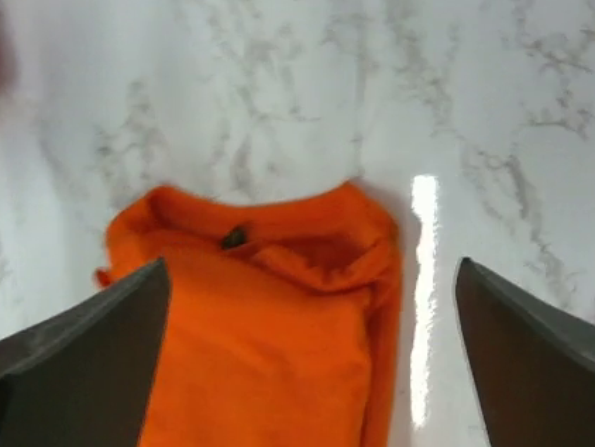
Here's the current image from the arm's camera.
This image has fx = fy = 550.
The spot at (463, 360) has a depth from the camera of 26.1 centimetres.
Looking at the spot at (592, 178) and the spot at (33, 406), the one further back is the spot at (592, 178).
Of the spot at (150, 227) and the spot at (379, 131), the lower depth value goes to the spot at (379, 131).
